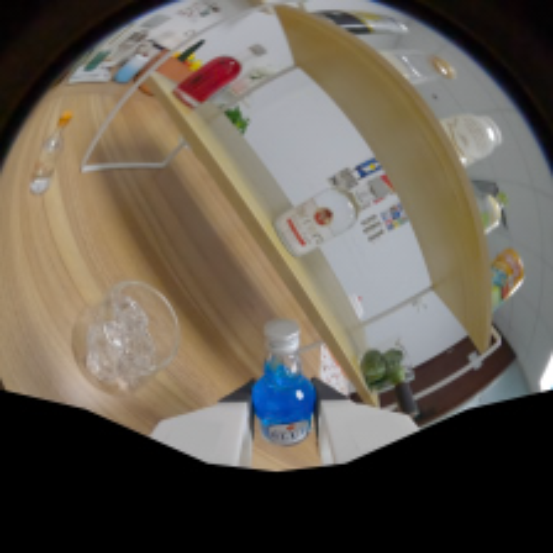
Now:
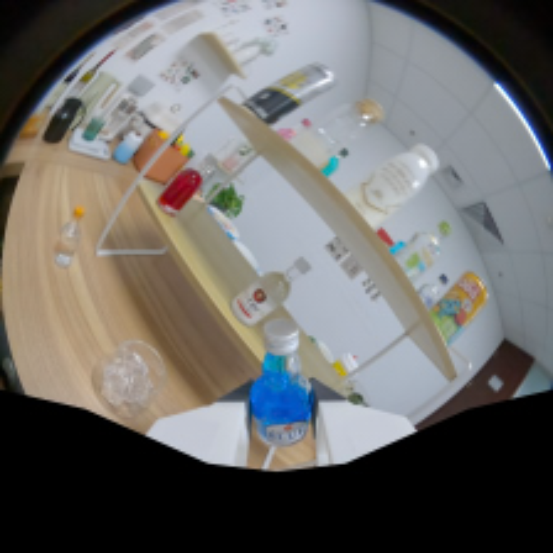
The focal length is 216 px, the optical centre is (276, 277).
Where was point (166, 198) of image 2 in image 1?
[186, 88]
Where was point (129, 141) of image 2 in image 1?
[134, 61]
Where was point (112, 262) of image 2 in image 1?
[101, 179]
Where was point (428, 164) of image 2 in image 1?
[495, 136]
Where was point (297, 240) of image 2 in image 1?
[300, 168]
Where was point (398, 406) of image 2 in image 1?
hidden
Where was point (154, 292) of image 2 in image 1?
[151, 211]
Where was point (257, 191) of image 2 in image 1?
[262, 115]
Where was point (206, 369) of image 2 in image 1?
[214, 306]
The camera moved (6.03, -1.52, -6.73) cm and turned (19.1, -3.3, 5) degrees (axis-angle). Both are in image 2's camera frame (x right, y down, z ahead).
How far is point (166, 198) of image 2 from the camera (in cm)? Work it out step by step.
In image 1: (186, 88)
Lens distortion: too large to triangulate
Estimated depth: about 24.9 cm
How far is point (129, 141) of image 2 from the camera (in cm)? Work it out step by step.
In image 1: (134, 61)
Lens distortion: too large to triangulate
Estimated depth: about 47.4 cm
